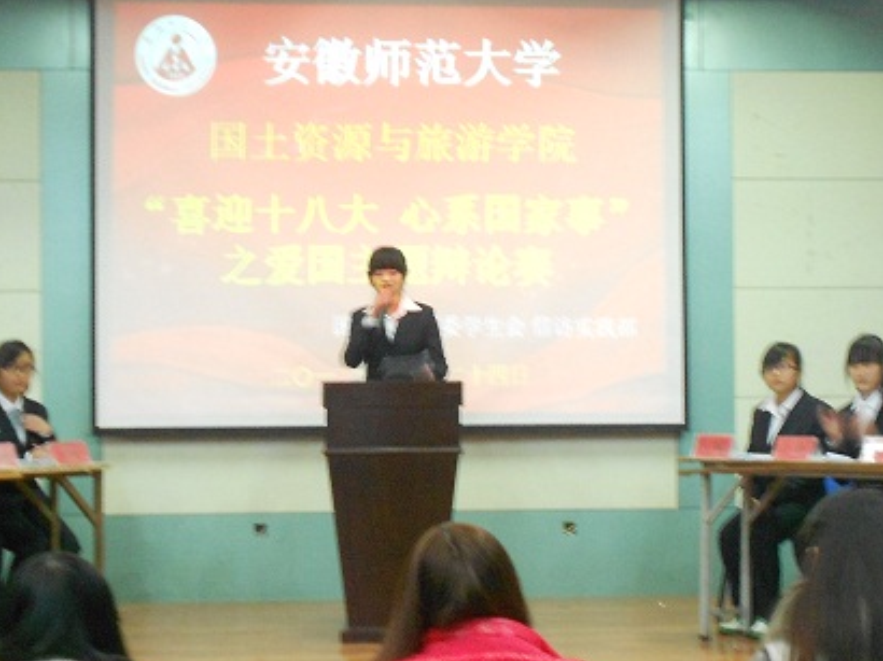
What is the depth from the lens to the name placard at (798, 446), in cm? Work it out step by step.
Edge pixels: (772, 448), (819, 448)
True span across the view: about 19.1 cm
Span in pixels = 819 - 772 = 47 px
Focal length: about 1820 px
Depth = focal length * true span / span in pixels = 1820 * 19.1 / 47 = 739.6 cm
